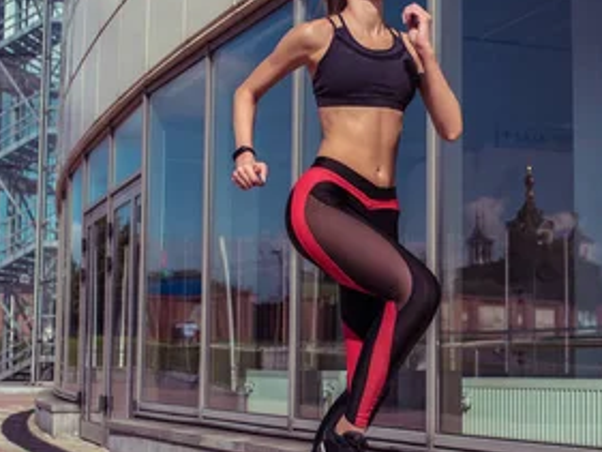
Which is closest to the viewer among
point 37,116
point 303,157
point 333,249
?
point 333,249

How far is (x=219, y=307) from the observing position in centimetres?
1015

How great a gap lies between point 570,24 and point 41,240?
28.8 metres

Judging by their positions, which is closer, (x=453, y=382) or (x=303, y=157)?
(x=453, y=382)

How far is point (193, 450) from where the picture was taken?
29.2 ft

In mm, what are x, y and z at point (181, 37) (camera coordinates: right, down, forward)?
(-1042, -1650, 10990)

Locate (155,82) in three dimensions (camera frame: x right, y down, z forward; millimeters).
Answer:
(-1400, -1387, 12154)

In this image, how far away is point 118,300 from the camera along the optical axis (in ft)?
46.4

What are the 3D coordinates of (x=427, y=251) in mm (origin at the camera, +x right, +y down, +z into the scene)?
(703, 143, 6822)

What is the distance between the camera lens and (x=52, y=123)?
118ft

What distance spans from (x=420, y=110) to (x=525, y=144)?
65 centimetres

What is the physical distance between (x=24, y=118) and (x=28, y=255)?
405cm

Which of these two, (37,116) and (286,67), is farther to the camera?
(37,116)

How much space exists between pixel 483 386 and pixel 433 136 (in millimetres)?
1447

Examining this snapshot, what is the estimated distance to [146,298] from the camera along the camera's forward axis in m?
12.5

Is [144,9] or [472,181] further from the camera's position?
[144,9]

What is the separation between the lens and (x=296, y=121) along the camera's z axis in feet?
28.4

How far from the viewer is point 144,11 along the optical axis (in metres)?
12.4

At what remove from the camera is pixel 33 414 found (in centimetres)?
2011

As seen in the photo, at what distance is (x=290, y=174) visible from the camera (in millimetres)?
8769

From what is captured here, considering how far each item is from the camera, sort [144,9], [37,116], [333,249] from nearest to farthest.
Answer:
[333,249] < [144,9] < [37,116]

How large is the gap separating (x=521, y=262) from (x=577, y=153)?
71 centimetres

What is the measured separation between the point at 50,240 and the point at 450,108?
1243 inches
